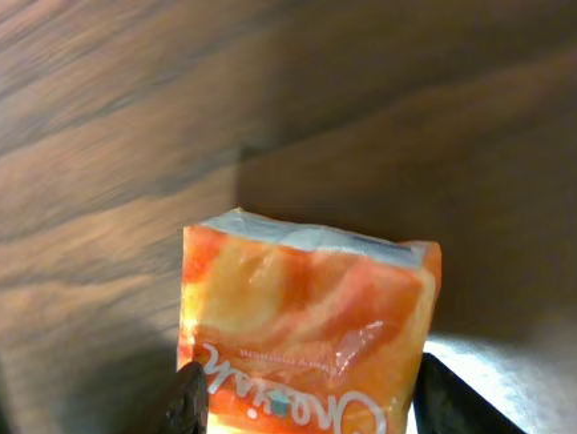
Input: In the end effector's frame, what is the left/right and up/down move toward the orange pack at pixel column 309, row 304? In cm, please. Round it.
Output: right by 0cm / up by 2cm
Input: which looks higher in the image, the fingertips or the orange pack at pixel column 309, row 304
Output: the orange pack at pixel column 309, row 304
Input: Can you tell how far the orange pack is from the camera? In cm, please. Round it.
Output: 9cm
